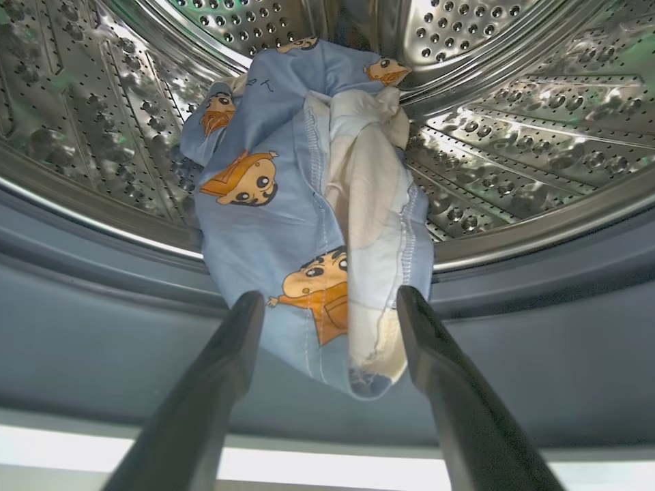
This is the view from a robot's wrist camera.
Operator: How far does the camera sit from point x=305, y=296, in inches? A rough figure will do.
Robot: Point x=305, y=296 sits about 7 inches away.
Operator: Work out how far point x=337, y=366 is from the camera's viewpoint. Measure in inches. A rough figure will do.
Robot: It's 6 inches away.
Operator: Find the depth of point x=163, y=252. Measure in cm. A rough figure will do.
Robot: About 18 centimetres from the camera.
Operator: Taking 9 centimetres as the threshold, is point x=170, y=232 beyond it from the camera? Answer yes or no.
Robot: yes
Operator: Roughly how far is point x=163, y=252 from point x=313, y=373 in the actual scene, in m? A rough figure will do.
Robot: 0.10 metres or so.
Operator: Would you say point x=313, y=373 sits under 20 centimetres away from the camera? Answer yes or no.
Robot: yes
